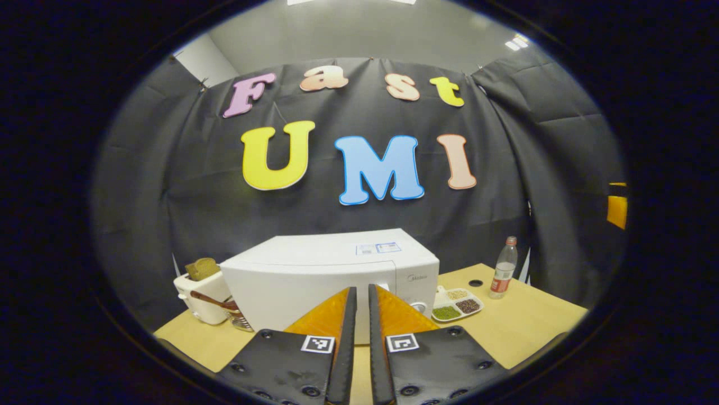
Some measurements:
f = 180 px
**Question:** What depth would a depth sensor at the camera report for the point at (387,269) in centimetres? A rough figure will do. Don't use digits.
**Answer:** Twenty-eight centimetres.

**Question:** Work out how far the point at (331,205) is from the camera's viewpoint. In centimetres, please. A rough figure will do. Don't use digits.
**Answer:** Seventy-one centimetres.

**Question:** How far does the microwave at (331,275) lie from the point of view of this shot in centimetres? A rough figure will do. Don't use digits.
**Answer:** Twenty-seven centimetres.

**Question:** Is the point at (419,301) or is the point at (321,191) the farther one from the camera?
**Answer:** The point at (321,191).

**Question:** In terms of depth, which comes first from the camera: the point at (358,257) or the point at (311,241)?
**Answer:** The point at (358,257).

